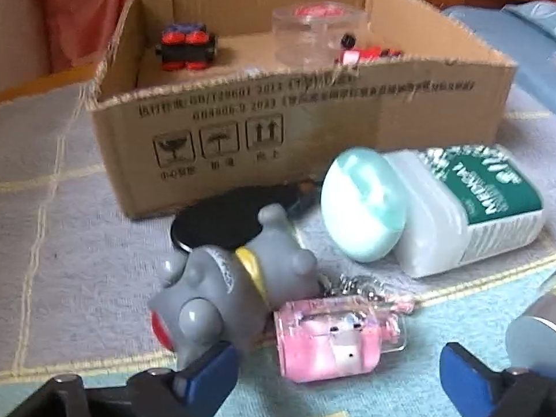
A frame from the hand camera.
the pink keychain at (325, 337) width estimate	3.3cm
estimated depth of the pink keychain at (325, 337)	16.2cm
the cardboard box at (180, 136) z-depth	20.1cm
